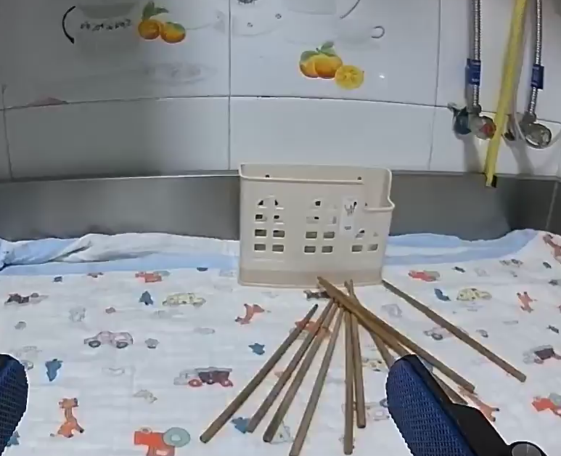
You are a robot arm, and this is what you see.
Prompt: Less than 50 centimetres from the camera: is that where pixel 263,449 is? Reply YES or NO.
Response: YES.

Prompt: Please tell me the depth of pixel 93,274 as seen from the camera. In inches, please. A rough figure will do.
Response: 22 inches.

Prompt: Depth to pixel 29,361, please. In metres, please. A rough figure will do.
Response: 0.38 metres.

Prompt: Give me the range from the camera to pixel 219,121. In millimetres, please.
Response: 622 millimetres.

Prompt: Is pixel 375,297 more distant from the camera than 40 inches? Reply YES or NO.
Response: NO.

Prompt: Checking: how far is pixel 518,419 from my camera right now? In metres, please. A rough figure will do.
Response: 0.36 metres.

